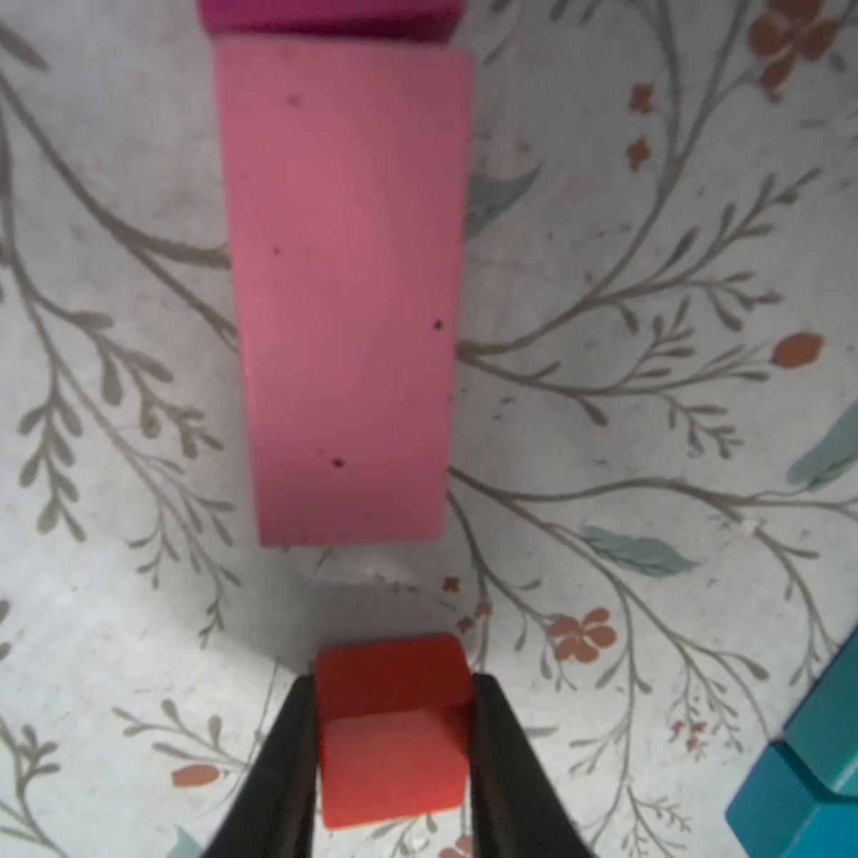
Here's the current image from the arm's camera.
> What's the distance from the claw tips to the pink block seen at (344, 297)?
About 7.5cm.
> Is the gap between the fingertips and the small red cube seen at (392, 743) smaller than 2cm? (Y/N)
Y.
